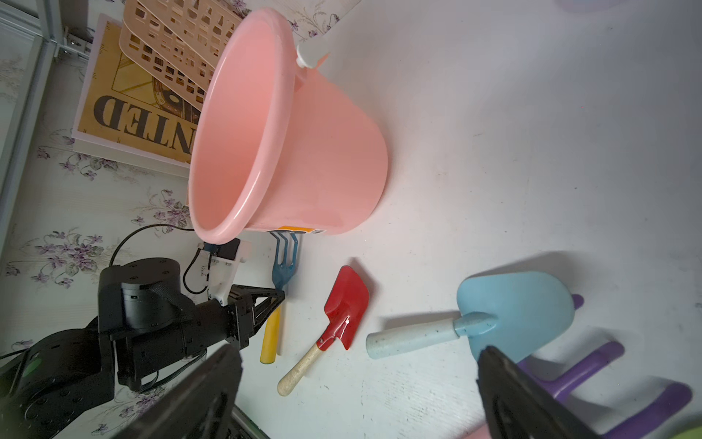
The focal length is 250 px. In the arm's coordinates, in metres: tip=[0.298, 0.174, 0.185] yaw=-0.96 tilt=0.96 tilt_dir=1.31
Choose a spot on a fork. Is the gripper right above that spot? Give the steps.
Fork: at (283, 270)
Going straight down, the gripper lands at: (487, 312)
Error right in the image ≈ -0.341 m
Error up in the image ≈ 0.036 m
Image right, in the arm's axes = (cos(yaw), sin(yaw)) = (cos(-0.96), sin(-0.96)) = (0.574, -0.819)
Image up, in the arm's axes = (-sin(yaw), cos(yaw)) = (0.819, 0.574)
Move = error right × image right + error up × image up = -0.341 × (0.574, -0.819) + 0.036 × (0.819, 0.574) = (-0.166, 0.300) m
Goal = tip + move = (0.298, 0.174) + (-0.166, 0.300) = (0.132, 0.474) m
Length of the move = √((-0.166)² + 0.300²) = 0.343 m
Lined up (within 0.02 m)? 0.343 ≥ 0.02, so no
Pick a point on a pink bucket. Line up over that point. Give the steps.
Pink bucket: at (289, 167)
Going straight down, the gripper lands at: (487, 312)
Error right in the image ≈ -0.105 m
Error up in the image ≈ 0.112 m
Image right, in the arm's axes = (cos(yaw), sin(yaw)) = (cos(-0.96), sin(-0.96)) = (0.574, -0.819)
Image up, in the arm's axes = (-sin(yaw), cos(yaw)) = (0.819, 0.574)
Move = error right × image right + error up × image up = -0.105 × (0.574, -0.819) + 0.112 × (0.819, 0.574) = (0.031, 0.150) m
Goal = tip + move = (0.298, 0.174) + (0.031, 0.150) = (0.329, 0.324) m
Length of the move = √(0.031² + 0.150²) = 0.153 m
Lined up to begin with (within 0.02 m)? 0.153 ≥ 0.02, so no
